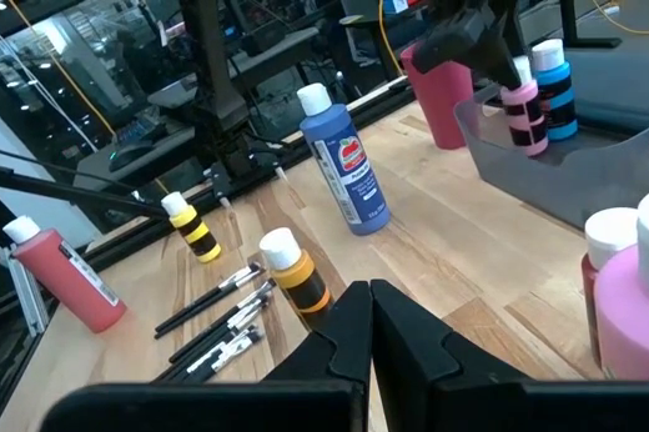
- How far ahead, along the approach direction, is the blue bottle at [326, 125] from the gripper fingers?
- About 29.8 cm
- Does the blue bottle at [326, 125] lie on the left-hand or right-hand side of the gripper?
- Left
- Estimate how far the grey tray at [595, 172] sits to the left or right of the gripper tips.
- Right 17.6 cm
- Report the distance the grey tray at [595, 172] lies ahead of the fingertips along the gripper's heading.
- About 19.1 cm
